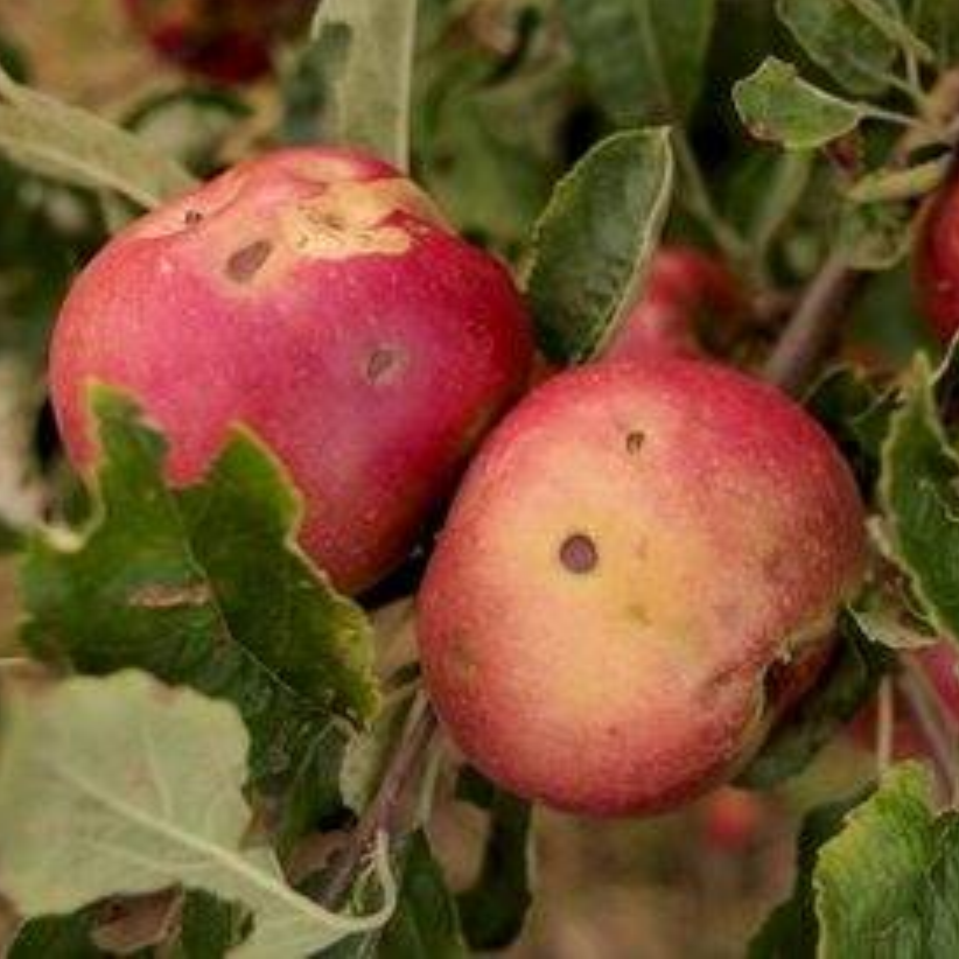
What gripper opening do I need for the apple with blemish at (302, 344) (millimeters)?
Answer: Roughly 69 mm.
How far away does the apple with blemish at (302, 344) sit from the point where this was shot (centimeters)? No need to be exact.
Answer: Roughly 52 cm.
